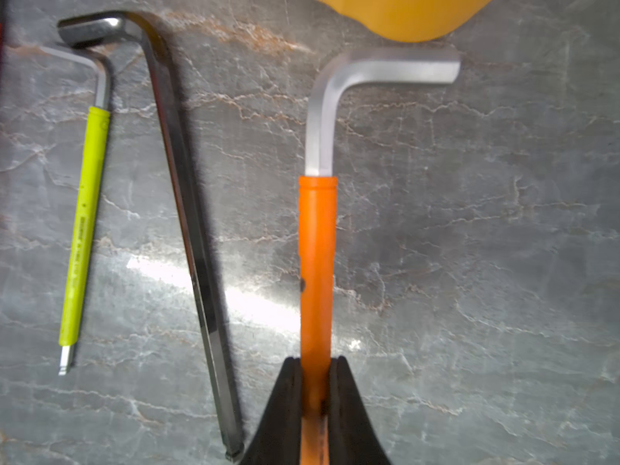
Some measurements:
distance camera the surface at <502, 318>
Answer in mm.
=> Depth: 154 mm.
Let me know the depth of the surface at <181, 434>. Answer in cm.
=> 16.1 cm.
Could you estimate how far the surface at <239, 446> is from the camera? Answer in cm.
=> 15.6 cm, roughly.
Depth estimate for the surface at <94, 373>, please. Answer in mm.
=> The surface at <94, 373> sits about 155 mm away.
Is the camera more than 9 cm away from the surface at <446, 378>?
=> yes
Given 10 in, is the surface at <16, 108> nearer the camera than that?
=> yes
